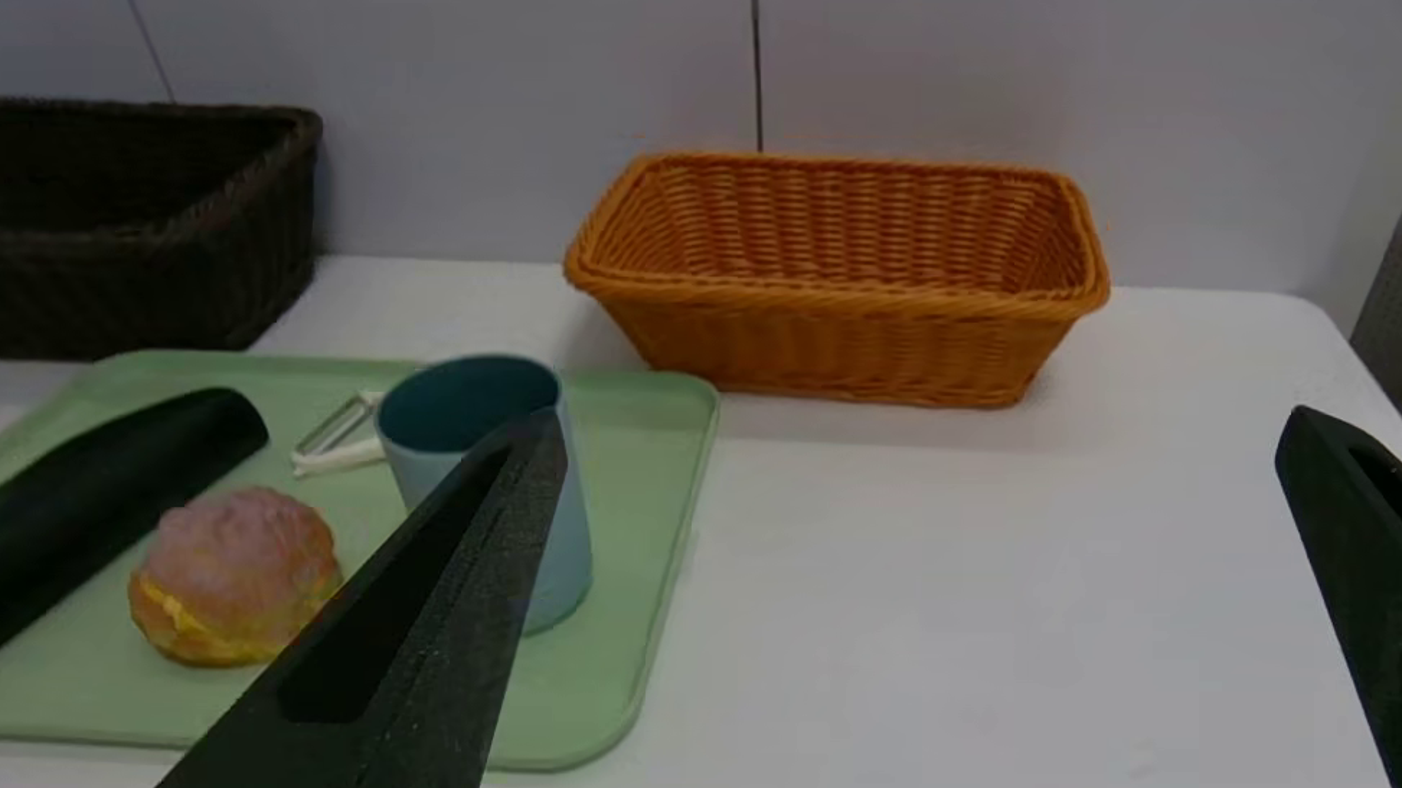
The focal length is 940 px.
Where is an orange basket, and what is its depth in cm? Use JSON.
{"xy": [859, 258], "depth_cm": 63.5}
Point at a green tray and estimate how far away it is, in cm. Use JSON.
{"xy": [77, 686], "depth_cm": 38.0}
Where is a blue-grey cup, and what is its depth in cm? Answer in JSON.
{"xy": [467, 395], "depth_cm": 38.9}
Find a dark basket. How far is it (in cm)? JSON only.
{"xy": [39, 208], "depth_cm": 65.8}
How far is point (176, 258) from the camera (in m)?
0.501
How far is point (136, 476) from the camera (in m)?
0.437
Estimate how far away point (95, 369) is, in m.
0.542
